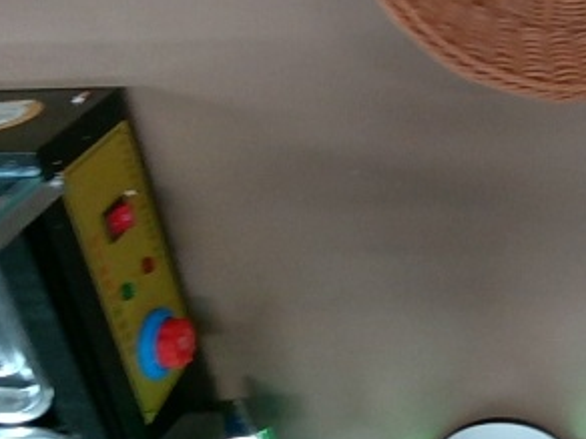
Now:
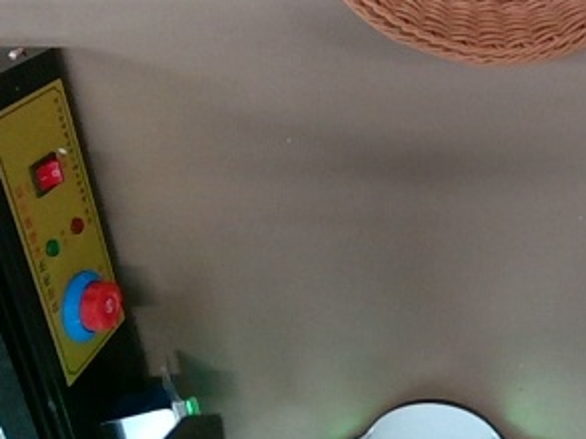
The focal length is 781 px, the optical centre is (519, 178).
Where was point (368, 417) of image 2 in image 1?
[436, 436]
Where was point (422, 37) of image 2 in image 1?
[495, 75]
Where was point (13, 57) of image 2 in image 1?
[79, 103]
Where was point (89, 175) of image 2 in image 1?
[156, 212]
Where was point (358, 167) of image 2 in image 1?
[425, 197]
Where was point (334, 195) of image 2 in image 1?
[401, 225]
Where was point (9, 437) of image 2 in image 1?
out of view
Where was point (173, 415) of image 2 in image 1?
out of view
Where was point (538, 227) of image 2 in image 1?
out of view
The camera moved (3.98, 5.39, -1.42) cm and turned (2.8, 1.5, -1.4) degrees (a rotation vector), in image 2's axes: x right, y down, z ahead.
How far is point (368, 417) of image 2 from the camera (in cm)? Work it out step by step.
Same point in image 1: (436, 436)
Lens distortion: small
Corrected for the turn = (436, 436) rotated by (-2.8, -1.5, 1.4) degrees = (407, 478)
Disparity in y = 478 − 417 = 61 px
Pixels from centre = 478 − 178 = 300 px
Depth = (focal length × move down − pixels from centre × move ahead) ÷ disparity = (781 × 5.39 − 300 × (-1.42)) ÷ 61 = (4209.59 − (-426)) ÷ 61 = 4635.59 ÷ 61 = 76.0 cm
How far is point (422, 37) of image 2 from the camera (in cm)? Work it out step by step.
Same point in image 1: (495, 75)
Lens distortion: small
Corrected for the turn = (495, 75) rotated by (-2.8, -1.5, 1.4) degrees = (477, 113)
Disparity in y = 113 − 37 = 76 px
Pixels from centre = 113 − 178 = -65 px
Depth = (focal length × move down − pixels from centre × move ahead) ÷ disparity = (781 × 5.39 − (-65) × (-1.42)) ÷ 76 = (4209.59 − 92.3) ÷ 76 = 4117.29 ÷ 76 = 54.2 cm
